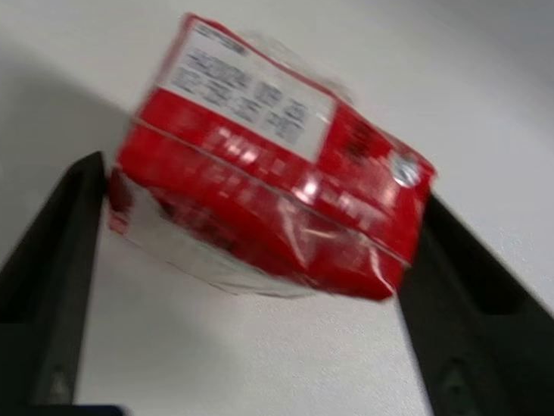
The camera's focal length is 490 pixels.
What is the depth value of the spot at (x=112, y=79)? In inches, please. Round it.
6
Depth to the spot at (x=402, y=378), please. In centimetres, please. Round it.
17
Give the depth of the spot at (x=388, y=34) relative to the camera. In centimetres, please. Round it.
18
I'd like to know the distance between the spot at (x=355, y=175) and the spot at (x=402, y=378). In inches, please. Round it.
5
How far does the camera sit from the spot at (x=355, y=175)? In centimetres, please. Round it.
8
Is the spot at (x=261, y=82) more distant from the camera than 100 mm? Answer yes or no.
No
